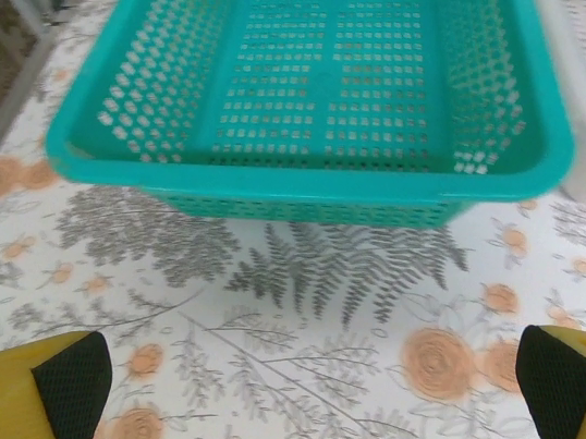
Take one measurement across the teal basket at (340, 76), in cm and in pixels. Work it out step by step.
Actual size ≈ 25.9 cm
Opposite edges: (76, 78), (554, 78)
Size in pixels = 554 − 76 = 478 px
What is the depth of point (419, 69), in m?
0.368
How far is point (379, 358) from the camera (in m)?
0.248
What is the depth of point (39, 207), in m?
0.327
